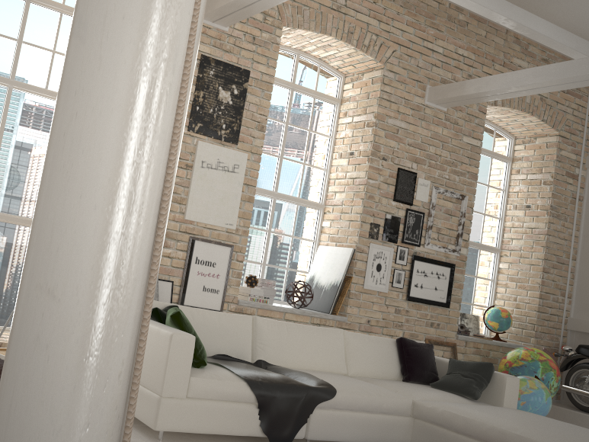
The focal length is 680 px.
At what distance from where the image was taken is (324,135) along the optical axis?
8.41m

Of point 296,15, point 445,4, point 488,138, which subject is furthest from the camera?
point 488,138

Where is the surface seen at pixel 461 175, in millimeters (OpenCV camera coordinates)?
(1996, -562, 8798)

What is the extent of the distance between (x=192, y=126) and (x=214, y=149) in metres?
0.32

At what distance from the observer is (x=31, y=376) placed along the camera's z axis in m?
1.05

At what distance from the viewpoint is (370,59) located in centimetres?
795

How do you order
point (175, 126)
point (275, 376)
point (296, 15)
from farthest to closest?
point (296, 15)
point (275, 376)
point (175, 126)

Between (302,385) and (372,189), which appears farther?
(372,189)

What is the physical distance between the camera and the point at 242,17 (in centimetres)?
640

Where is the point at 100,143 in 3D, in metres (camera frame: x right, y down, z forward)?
(-0.32, -0.13, 1.08)

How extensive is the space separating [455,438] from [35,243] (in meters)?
4.45

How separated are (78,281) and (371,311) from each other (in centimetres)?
706

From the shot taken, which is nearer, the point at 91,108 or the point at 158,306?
the point at 91,108

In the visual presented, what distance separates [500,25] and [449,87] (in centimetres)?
160

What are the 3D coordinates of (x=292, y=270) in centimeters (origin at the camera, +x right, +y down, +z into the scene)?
(-4, 58, 815)

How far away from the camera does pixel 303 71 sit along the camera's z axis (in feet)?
26.9

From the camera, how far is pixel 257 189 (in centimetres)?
778

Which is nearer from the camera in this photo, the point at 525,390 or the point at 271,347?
the point at 271,347

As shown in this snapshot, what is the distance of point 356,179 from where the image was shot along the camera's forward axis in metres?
8.01

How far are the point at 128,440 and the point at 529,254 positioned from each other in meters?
9.45

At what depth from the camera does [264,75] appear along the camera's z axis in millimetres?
7024

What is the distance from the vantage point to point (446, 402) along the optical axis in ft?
17.6

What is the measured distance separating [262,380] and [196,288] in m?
2.20
